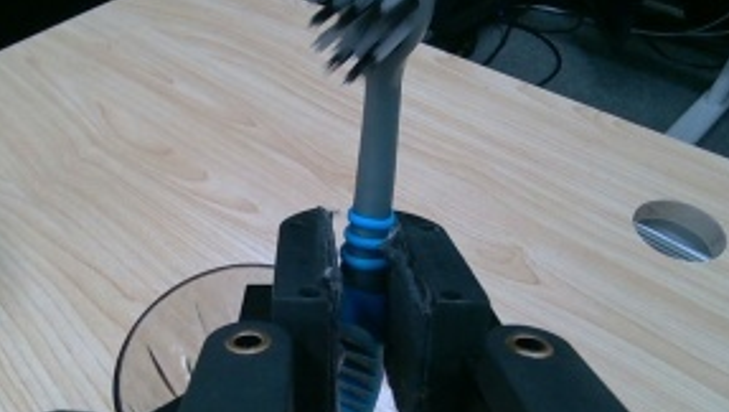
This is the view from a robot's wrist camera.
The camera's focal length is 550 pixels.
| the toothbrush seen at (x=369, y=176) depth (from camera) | 3.6 in |
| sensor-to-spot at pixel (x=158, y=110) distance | 16.9 in |
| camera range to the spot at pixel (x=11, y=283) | 12.1 in |
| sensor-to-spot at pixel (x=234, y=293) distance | 7.8 in |
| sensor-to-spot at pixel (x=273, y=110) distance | 16.9 in |
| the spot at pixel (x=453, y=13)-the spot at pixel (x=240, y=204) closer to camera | the spot at pixel (x=240, y=204) |
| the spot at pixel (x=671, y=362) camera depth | 11.2 in |
